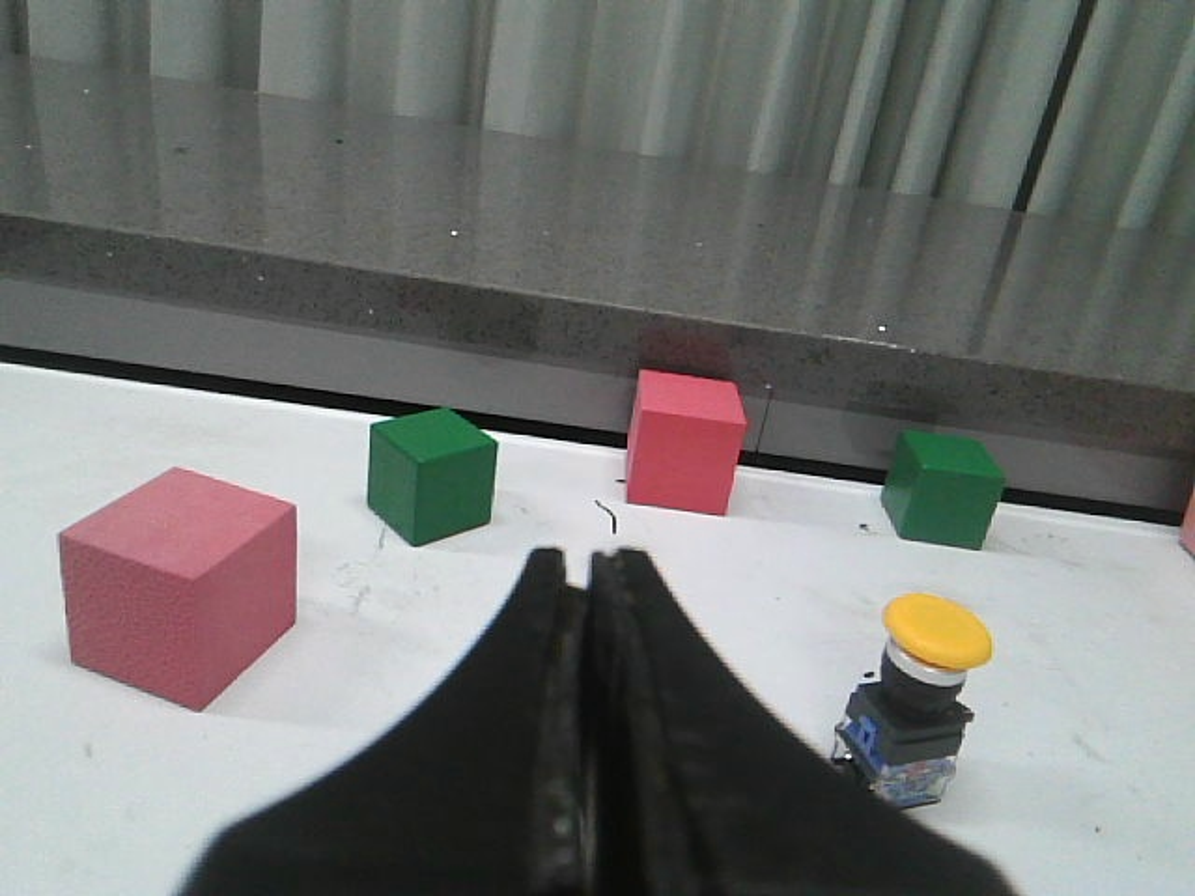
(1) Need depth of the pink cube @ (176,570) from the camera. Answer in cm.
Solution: Roughly 32 centimeters from the viewpoint.
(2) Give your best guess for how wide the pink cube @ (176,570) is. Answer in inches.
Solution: I'd say 4 inches.
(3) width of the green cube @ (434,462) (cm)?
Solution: My estimate is 6 centimeters.
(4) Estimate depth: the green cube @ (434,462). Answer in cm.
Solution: 45 centimeters from the camera.
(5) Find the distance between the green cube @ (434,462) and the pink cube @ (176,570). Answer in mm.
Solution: Close to 144 millimeters.
